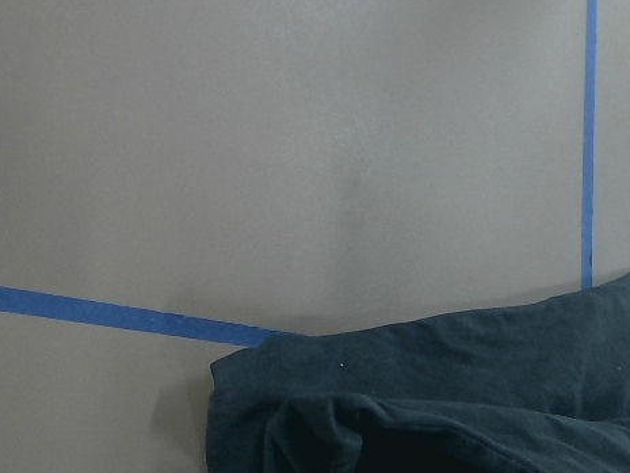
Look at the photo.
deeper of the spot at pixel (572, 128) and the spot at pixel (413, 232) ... spot at pixel (572, 128)
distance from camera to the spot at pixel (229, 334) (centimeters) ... 29
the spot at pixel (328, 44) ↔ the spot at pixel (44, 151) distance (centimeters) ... 16
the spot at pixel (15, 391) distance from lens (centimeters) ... 25
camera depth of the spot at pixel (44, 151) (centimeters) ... 27
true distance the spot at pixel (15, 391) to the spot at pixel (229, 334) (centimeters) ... 9
